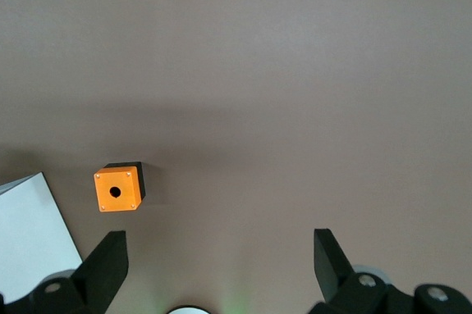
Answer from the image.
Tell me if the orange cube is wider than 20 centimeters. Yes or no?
no
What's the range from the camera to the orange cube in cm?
~60.0 centimeters
